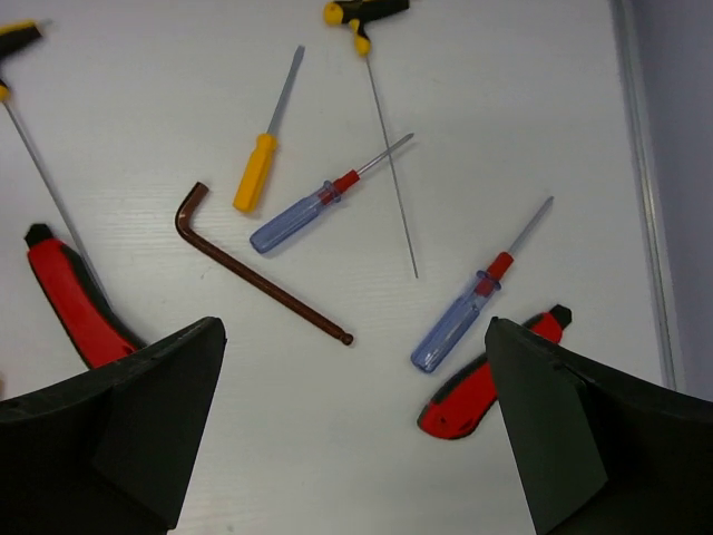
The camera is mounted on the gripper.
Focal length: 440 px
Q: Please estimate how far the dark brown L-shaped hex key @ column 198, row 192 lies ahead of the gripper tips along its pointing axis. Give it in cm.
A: 19.3 cm forward.
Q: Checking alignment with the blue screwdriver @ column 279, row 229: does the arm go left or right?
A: From what I can see, left.
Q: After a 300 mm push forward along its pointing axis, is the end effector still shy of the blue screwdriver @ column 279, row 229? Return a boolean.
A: false
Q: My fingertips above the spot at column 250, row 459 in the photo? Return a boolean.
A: True.
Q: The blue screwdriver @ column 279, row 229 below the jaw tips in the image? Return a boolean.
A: False.
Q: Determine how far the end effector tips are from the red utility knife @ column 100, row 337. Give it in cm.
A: Around 25.3 cm to the red utility knife @ column 100, row 337.
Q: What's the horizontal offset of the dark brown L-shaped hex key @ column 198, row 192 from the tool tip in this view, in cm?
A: Something like 12.5 cm left.
